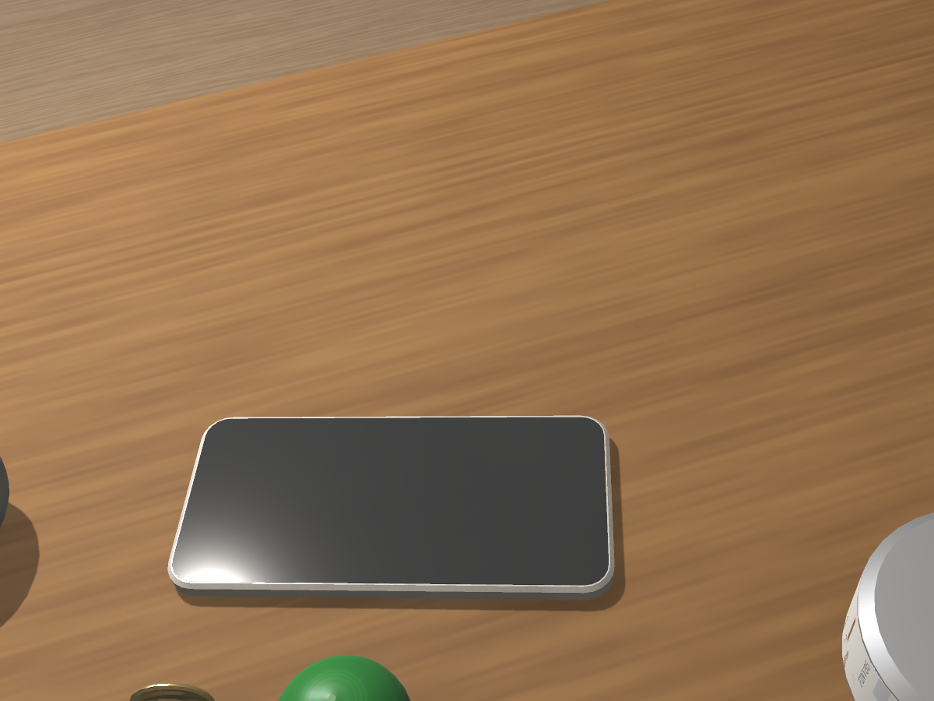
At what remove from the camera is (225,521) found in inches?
15.59

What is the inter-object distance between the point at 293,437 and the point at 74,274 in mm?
157

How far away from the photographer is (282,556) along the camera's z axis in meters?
0.38

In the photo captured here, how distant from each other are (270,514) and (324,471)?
26 millimetres

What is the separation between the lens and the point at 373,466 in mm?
407

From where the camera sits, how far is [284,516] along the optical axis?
39.5 cm

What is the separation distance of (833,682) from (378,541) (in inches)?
6.20

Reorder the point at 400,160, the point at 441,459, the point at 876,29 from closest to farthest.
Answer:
the point at 441,459 → the point at 400,160 → the point at 876,29

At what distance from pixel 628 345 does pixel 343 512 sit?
138 mm

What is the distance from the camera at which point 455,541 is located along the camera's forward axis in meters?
0.38

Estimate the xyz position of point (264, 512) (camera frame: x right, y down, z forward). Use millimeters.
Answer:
(-74, 59, 397)

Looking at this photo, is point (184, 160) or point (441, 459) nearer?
point (441, 459)

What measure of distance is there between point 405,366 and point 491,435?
0.187 ft

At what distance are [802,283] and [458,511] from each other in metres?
0.18

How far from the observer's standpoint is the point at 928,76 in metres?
0.56

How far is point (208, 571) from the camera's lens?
15.06 inches

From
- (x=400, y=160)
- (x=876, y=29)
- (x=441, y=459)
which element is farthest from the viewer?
(x=876, y=29)

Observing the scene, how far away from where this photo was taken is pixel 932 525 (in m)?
0.34

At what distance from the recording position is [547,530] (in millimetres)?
383

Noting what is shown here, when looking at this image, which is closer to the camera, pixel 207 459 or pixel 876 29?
pixel 207 459

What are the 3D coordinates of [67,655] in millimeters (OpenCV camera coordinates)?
(-137, 104, 374)

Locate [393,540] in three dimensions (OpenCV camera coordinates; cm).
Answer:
(-2.6, 6.7, 38.5)

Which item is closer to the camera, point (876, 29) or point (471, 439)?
point (471, 439)
